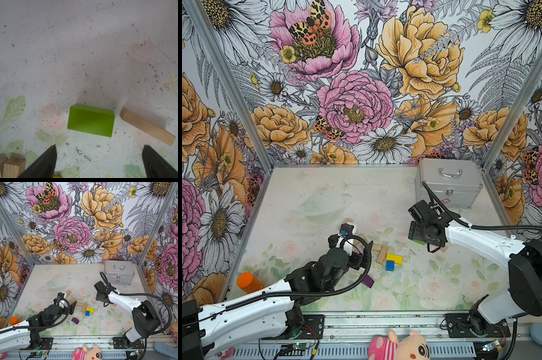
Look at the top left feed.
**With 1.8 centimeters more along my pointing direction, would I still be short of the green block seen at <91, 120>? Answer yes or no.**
yes

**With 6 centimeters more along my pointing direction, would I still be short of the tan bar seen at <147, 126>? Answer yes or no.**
no

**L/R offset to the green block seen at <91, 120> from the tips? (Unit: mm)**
I need to move sideways to line up with the green block seen at <91, 120>, and the move is 10 millimeters to the left.

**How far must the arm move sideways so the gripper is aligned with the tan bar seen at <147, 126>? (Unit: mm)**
I need to move sideways to line up with the tan bar seen at <147, 126>, and the move is 66 millimeters to the right.

